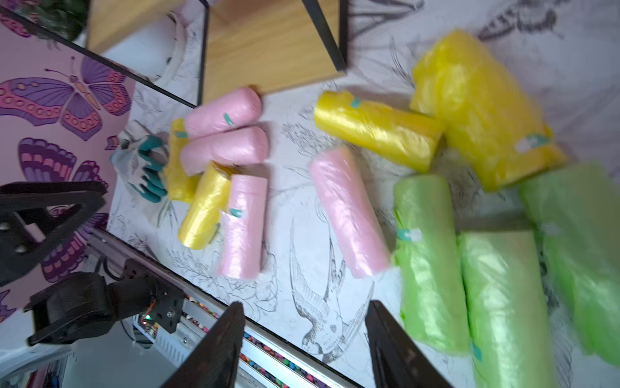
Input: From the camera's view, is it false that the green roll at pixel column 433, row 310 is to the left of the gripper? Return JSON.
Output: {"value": "yes"}
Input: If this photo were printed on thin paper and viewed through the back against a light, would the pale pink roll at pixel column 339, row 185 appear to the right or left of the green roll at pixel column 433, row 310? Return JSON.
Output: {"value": "right"}
